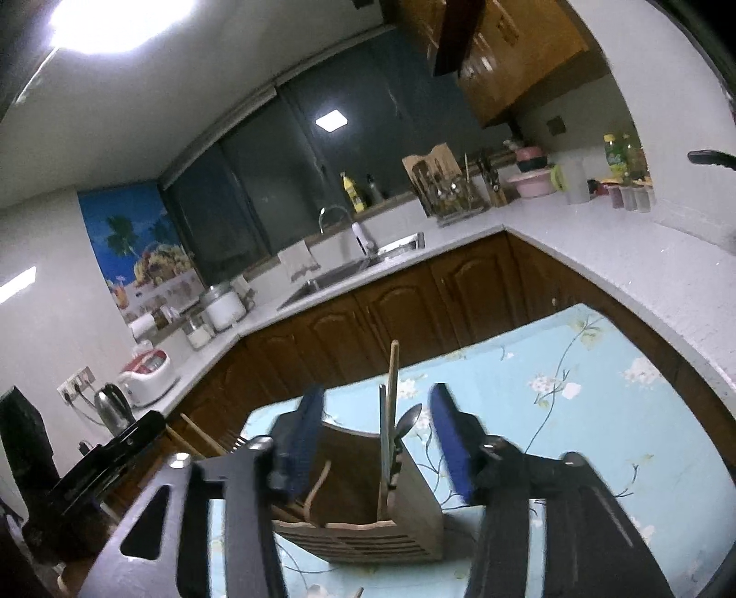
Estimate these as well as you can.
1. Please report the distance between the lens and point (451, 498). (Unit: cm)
26.2
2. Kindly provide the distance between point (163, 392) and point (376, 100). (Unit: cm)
204.3
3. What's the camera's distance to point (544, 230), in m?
0.721
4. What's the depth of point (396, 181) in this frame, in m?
1.615
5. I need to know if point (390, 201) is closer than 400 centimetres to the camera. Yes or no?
Yes.
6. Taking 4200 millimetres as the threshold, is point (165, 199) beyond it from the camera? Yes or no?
No.
